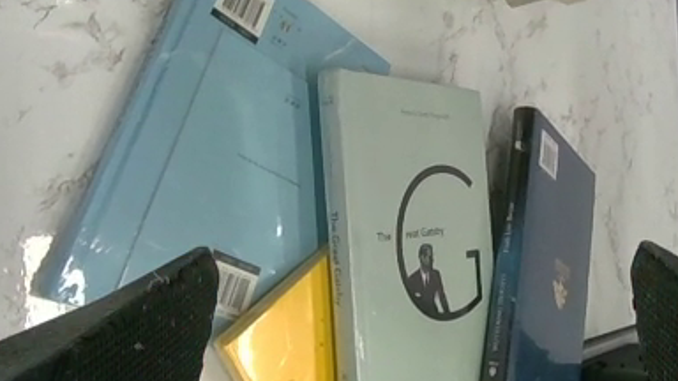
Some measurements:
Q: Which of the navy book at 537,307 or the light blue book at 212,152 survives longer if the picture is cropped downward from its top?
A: the navy book
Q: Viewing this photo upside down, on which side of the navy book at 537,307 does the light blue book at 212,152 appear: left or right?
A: right
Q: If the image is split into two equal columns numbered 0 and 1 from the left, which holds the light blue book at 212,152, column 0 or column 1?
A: column 0
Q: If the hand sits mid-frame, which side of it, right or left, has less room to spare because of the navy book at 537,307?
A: right
